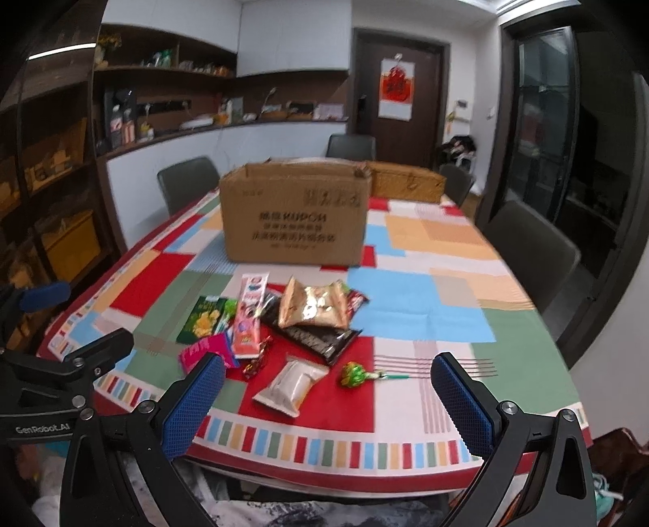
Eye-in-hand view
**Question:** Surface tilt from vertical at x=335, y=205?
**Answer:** 0 degrees.

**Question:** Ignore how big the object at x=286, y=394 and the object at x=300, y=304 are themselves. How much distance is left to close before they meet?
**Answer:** 4.5cm.

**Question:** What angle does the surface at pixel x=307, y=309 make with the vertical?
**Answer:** 53 degrees.

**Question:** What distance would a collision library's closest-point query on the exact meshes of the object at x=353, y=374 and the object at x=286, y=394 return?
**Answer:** 1.5cm.

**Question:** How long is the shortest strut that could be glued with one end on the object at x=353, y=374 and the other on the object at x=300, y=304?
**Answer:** 5.2cm.

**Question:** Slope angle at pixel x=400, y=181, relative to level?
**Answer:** 87 degrees.

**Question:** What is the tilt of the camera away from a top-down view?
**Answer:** 57 degrees.

